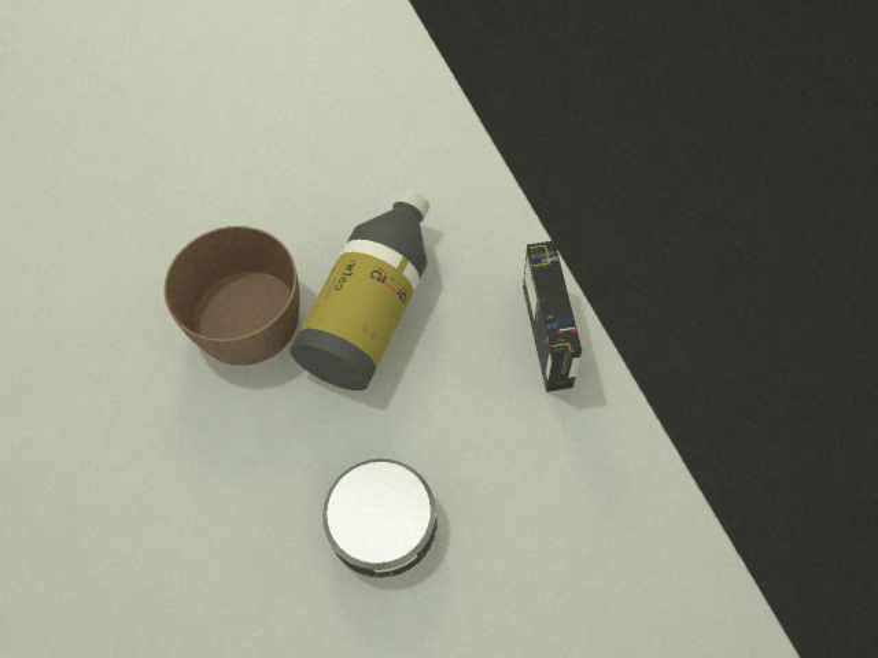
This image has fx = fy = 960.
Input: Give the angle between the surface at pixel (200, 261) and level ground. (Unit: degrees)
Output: 83
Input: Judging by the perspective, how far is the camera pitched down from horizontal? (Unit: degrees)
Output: 63
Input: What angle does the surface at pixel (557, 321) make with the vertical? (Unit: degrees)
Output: 90
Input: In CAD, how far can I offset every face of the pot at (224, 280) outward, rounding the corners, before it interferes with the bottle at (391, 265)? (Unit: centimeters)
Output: 1.2
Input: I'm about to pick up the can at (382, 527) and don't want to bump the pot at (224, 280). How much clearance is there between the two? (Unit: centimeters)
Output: 12.6
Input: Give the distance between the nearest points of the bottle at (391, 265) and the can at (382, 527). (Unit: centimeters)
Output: 6.3
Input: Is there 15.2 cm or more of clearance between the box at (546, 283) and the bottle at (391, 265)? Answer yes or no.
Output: No
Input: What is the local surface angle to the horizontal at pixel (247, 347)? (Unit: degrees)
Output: 85
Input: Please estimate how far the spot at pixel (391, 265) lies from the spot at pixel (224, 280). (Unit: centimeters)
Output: 16.6
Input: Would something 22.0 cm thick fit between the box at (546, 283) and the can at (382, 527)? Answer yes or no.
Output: No
